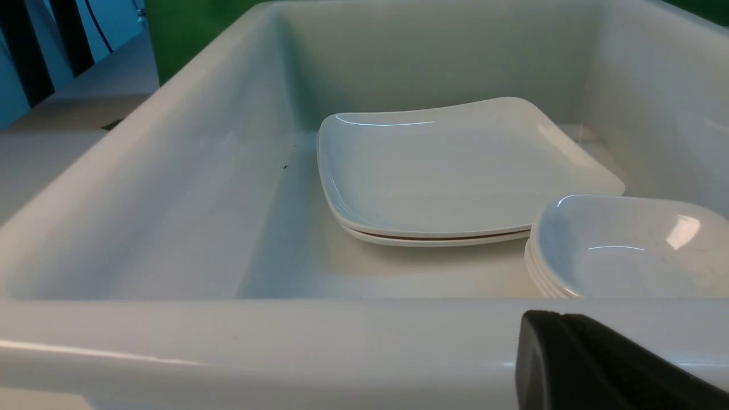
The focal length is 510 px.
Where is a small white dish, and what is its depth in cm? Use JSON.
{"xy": [444, 172], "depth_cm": 47.6}
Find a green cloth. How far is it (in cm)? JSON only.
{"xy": [188, 21], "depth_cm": 59.8}
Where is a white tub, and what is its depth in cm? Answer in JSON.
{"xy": [178, 222], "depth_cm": 29.6}
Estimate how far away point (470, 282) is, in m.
0.367
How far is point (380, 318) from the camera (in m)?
0.146
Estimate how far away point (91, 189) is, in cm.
22.9
